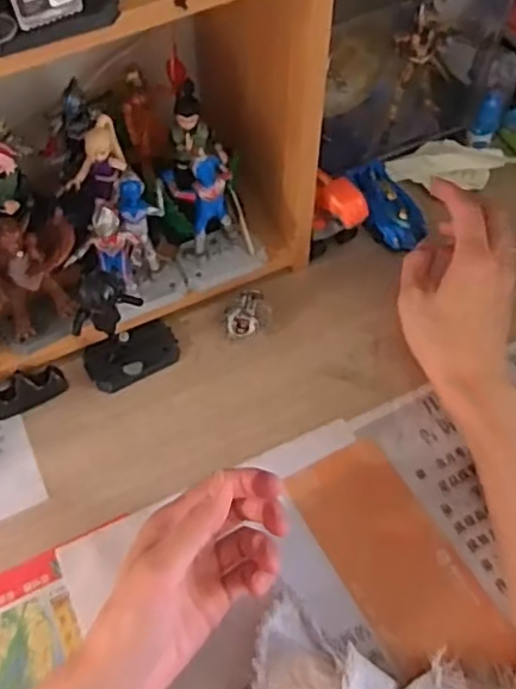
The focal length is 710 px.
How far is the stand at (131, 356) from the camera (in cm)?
52.0
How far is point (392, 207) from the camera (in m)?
0.559
